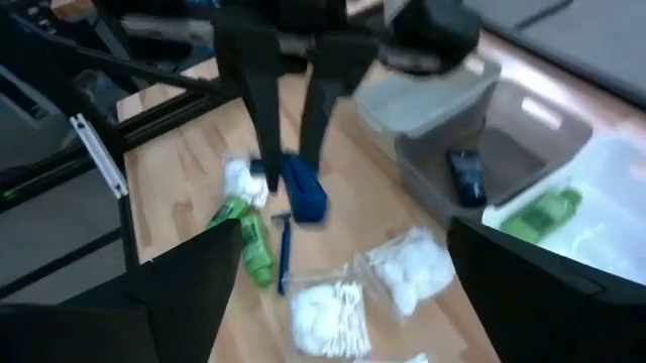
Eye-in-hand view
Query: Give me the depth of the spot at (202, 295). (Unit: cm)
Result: About 7.9 cm from the camera.
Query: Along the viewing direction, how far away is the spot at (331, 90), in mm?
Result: 165 mm or so.
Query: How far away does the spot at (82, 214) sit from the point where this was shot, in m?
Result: The spot at (82, 214) sits about 1.748 m away.
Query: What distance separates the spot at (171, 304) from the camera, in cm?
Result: 6.6 cm, roughly.
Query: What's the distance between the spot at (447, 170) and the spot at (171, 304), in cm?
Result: They're about 45.3 cm apart.
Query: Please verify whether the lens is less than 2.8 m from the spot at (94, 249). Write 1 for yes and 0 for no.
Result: 1
